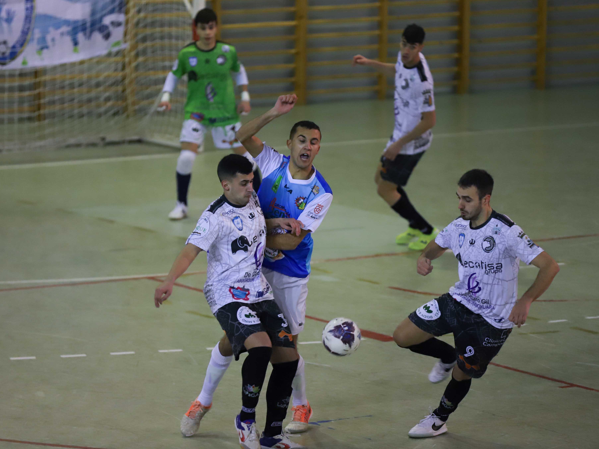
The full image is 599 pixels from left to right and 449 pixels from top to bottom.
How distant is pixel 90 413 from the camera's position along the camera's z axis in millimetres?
8554

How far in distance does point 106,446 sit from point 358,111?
25543mm

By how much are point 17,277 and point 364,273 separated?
2.73 m

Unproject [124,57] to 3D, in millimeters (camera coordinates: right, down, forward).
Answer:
(-3033, -2880, 29815)

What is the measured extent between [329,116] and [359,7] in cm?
493

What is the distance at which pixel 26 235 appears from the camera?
16156 millimetres

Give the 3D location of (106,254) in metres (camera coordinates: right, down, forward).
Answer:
(-1.66, 0.25, 14.85)

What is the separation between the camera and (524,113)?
3147 centimetres

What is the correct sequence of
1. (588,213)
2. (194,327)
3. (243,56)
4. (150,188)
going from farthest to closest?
(243,56)
(150,188)
(588,213)
(194,327)

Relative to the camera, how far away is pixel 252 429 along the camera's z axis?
25.0ft

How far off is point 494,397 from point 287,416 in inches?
43.6

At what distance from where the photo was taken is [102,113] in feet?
102

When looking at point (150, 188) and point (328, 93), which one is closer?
point (150, 188)

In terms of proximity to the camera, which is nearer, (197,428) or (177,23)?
(197,428)

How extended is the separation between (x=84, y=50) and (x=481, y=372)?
17.3 metres

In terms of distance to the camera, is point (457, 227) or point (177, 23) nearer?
point (457, 227)

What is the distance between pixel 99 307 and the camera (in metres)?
12.0

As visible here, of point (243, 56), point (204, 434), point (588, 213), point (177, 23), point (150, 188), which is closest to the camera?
point (204, 434)

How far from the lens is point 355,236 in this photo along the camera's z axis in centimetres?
1602

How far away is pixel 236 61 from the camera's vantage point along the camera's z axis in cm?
1814

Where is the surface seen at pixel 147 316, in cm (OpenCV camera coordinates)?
(-103, 62, 1166)

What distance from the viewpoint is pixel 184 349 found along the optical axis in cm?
1038

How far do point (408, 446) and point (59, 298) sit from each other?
16.8 feet
